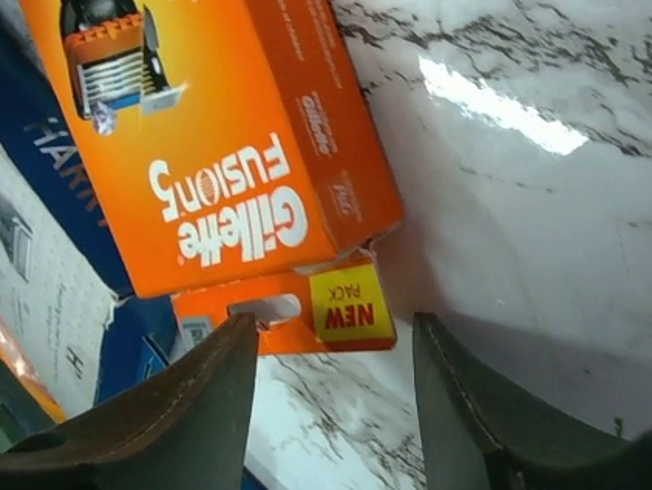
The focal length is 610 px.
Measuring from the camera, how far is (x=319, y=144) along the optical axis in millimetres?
129

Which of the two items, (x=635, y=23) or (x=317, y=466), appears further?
(x=317, y=466)

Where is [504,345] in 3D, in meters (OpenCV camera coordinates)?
(0.041, 0.023, 0.137)

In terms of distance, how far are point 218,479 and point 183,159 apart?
0.285 ft

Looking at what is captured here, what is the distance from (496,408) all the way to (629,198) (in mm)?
49

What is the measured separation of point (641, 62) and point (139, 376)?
204mm

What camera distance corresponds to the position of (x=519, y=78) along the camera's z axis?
4.46 inches

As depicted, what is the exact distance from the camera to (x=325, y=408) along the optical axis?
195 millimetres

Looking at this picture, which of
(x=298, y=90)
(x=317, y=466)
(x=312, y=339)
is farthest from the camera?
(x=317, y=466)

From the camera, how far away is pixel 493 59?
0.380ft

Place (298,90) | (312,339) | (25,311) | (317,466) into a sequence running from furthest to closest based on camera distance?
(25,311), (317,466), (312,339), (298,90)

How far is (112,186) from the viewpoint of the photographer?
190 millimetres

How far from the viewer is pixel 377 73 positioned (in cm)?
13.7

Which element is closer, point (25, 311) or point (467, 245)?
point (467, 245)

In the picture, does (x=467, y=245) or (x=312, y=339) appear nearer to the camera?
(x=467, y=245)

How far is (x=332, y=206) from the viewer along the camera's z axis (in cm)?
12.9

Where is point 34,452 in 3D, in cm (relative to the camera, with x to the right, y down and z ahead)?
(-3.3, 2.4, 7.0)

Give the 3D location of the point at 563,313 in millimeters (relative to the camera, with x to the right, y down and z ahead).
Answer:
(49, 14, 123)

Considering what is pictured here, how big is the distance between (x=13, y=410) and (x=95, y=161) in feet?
1.257

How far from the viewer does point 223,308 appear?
0.602 ft

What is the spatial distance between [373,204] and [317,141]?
19 mm

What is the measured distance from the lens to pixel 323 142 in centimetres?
12.9

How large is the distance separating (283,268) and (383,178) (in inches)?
1.24
